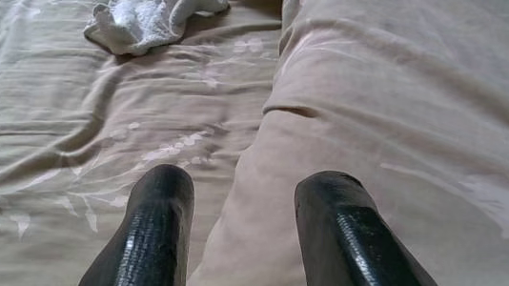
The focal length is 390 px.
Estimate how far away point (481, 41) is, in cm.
32.4
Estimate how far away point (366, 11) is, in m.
0.383
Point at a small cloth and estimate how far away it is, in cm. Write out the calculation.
Location: (136, 22)
Edge pixels: (85, 28), (226, 8)
Size in the image = √((226 - 85)² + (28 - 8)²) = 142 px
True size ≈ 21.5 cm
Distance = focal length · true size / size in the image = 390 · 21.5 / 142 = 59.0 cm
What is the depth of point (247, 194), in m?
0.242
